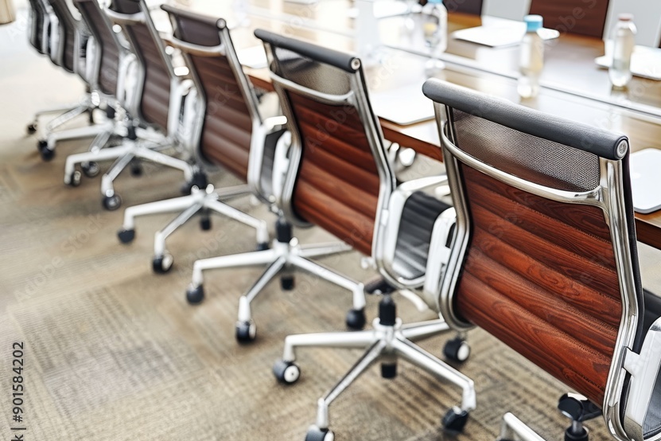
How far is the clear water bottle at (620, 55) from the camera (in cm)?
241.8
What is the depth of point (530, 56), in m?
2.41
